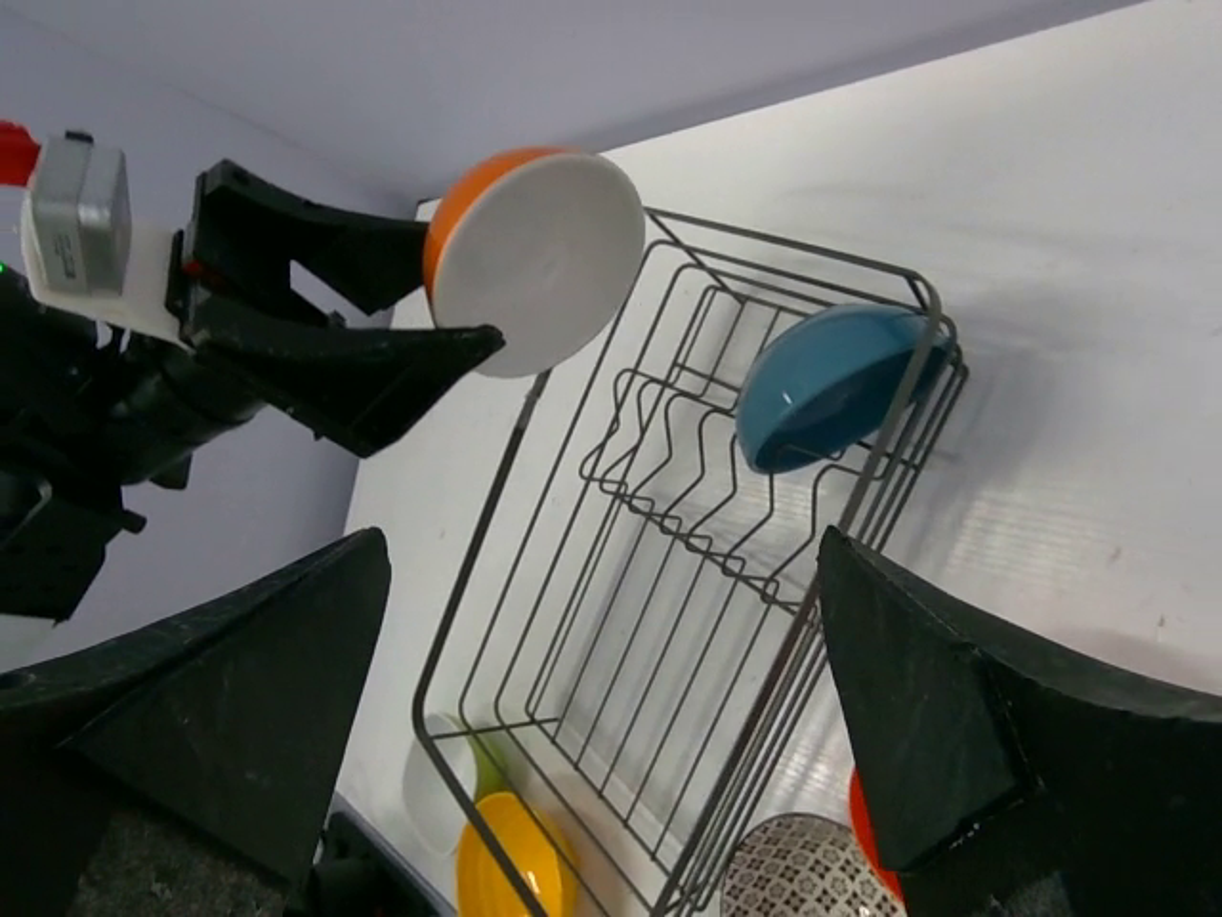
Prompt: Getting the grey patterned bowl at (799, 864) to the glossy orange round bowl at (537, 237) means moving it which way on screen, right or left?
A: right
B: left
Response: B

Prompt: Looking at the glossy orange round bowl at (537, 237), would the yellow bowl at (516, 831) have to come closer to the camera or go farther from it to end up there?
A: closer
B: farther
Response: A

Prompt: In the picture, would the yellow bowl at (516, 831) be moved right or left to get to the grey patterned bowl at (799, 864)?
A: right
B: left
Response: A

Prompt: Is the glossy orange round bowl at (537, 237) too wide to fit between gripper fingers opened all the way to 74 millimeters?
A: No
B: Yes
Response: B

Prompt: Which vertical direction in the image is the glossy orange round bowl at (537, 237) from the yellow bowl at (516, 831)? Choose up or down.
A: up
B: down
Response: A

